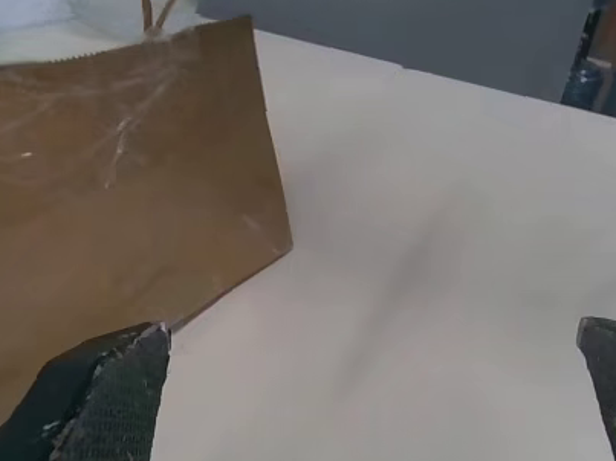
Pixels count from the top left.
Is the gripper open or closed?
The gripper is open, with its fingers spread wide apart.
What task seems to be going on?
Possibly handling or packing a paper bag
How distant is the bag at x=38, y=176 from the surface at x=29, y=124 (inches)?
0.8 inches.
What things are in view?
A brown paper bag with a handle, a white surface, two dark gripper fingers, a grey panel behind, and a dark object at the top right.
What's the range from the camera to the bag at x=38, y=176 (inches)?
9.3 inches.
